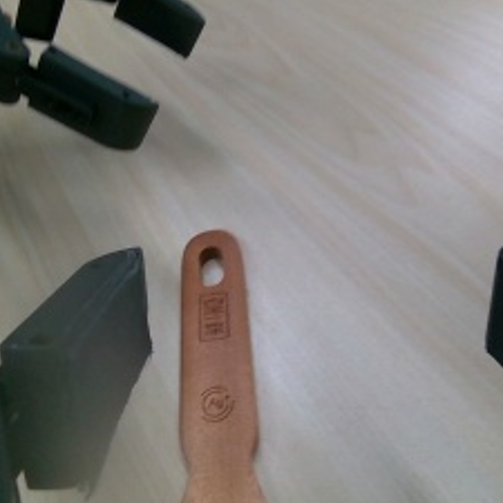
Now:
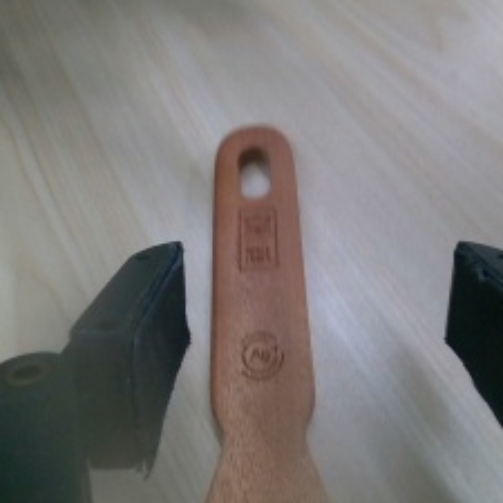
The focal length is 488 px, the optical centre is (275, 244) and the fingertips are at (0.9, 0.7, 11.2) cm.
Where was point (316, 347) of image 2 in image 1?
[260, 395]
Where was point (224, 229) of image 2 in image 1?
[189, 311]
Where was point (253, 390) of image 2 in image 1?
[211, 429]
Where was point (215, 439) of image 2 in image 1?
[184, 469]
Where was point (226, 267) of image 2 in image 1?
[190, 339]
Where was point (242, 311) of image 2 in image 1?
[202, 371]
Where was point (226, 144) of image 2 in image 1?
[190, 245]
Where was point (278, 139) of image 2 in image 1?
[229, 239]
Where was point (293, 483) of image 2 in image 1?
[241, 497]
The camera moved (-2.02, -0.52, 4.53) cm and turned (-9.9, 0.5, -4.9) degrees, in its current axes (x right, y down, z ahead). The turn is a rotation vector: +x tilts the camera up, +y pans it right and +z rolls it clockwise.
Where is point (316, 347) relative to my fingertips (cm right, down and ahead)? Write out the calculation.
In image 1: (260, 395)
Lens distortion: small
With the camera's turn undone = (260, 395) rotated by (9.9, -0.5, 4.9) degrees = (248, 305)
Shift in x = 248 - 316 = -68 px
Pixels from centre = 248 - 275 = -27 px
Depth = (focal length · move right - pixels from centre · move ahead) / shift = (488 · (-2.02) - (-27) · 4.53) / (-68) = (-985.76 - (-122.31)) / (-68) = -863.45 / (-68) = 12.7 cm
Right of the camera = (x - centre x) · depth / focal length = (316 - 275) · 12.7 / 488 = 1.1 cm
Down from the camera = (y - centre y) · depth / focal length = (347 - 244) · 12.7 / 488 = 2.7 cm
From the fingertips = (right, down, depth) - fingertips = (1.1, 2.7, 12.7) - (0.9, 0.7, 11.2) = (0.2, 2.0, 1.5) cm
If I closed now, would that point be between the fingertips? no
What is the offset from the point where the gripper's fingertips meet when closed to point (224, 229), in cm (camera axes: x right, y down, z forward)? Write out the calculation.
In image 1: (189, 311)
Lens distortion: small
With the camera's turn undone = (189, 311) rotated by (9.9, -0.5, 4.9) degrees = (183, 219)
Shift in x = 183 - 224 = -41 px
Pixels from centre = 183 - 275 = -92 px
Depth = (focal length · move right - pixels from centre · move ahead) / shift = (488 · (-2.02) - (-92) · 4.53) / (-41) = (-985.76 - (-416.76)) / (-41) = -569 / (-41) = 13.9 cm
Right of the camera = (x - centre x) · depth / focal length = (224 - 275) · 13.9 / 488 = -1.5 cm
Down from the camera = (y - centre y) · depth / focal length = (229 - 244) · 13.9 / 488 = -0.4 cm
From the fingertips = (right, down, depth) - fingertips = (-1.5, -0.4, 13.9) - (0.9, 0.7, 11.2) = (-2.4, -1.1, 2.7) cm
If I closed now, would that point be between the fingertips? no
